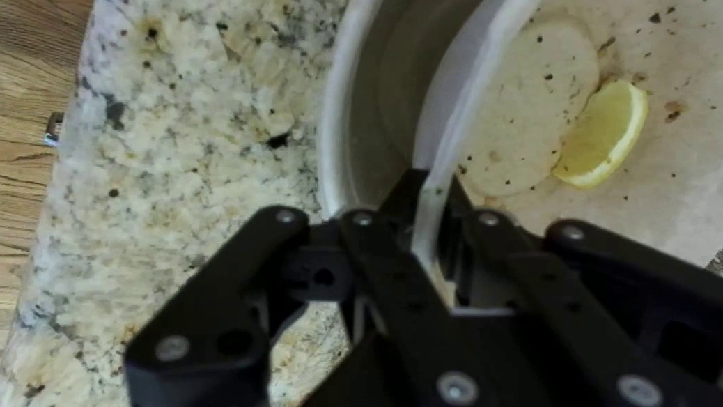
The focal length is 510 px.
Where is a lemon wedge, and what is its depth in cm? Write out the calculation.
Pixel: (603, 135)
Edges: (569, 185), (637, 86)
Size in the image = √((637 − 569)² + (185 − 86)²) = 120 px
True size ≈ 5.4 cm
Distance from the camera = focal length × true size ÷ size in the image = 510 × 5.4 ÷ 120 = 22.9 cm
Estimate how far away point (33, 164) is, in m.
1.08
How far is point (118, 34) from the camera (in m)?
0.19
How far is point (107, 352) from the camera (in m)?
0.24
